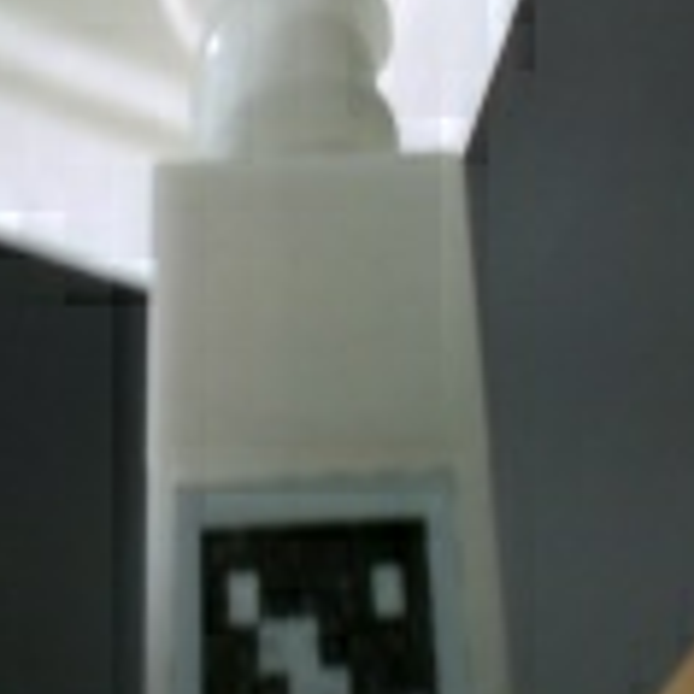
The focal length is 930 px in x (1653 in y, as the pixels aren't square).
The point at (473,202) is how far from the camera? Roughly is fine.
0.22 m

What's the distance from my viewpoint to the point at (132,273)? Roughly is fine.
0.18 m

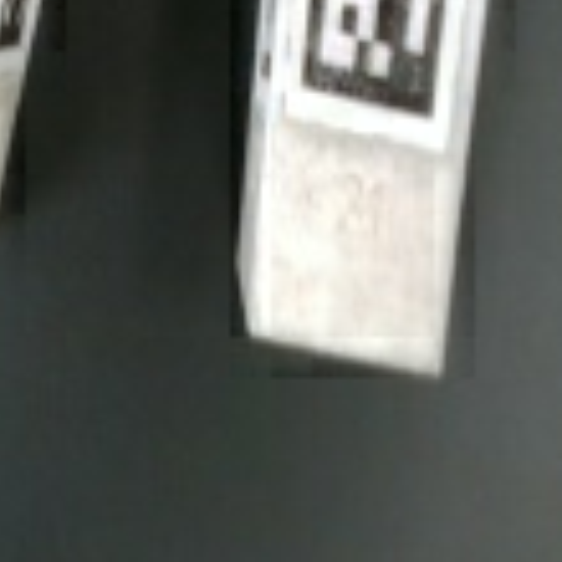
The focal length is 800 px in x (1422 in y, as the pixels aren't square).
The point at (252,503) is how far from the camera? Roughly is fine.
0.16 m

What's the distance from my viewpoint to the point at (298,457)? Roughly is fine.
0.16 m

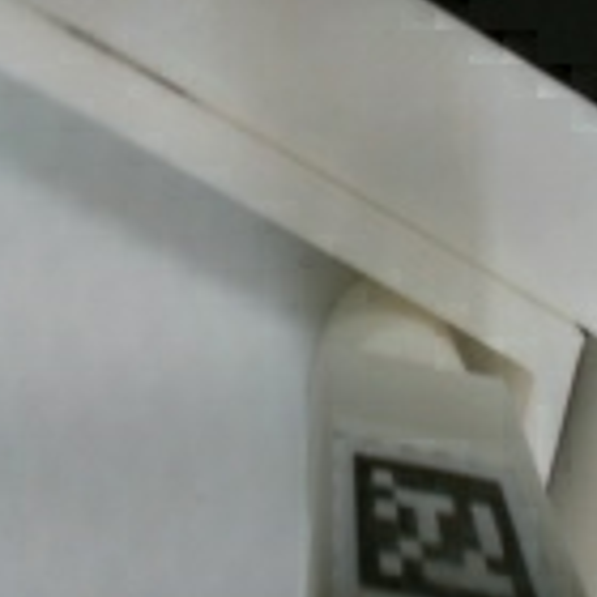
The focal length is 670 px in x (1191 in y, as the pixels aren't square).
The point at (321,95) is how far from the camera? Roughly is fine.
0.11 m

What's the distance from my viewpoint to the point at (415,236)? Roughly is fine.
0.11 m

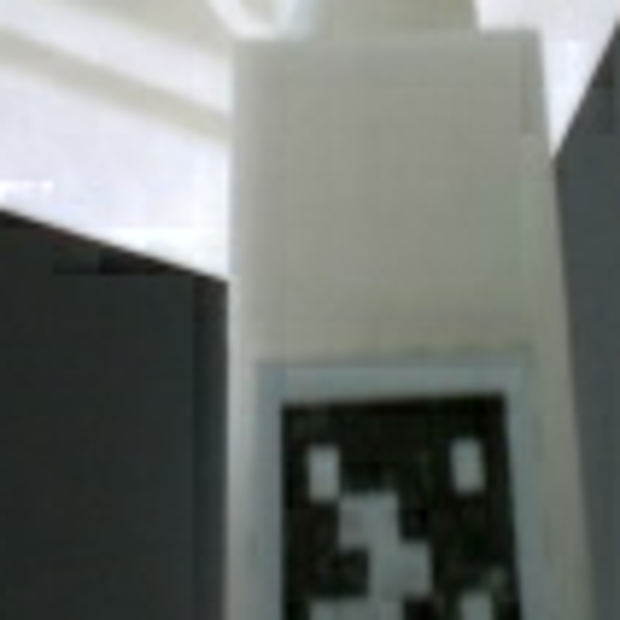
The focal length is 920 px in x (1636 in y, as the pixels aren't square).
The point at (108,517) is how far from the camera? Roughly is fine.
0.26 m

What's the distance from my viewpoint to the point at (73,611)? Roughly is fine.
0.29 m

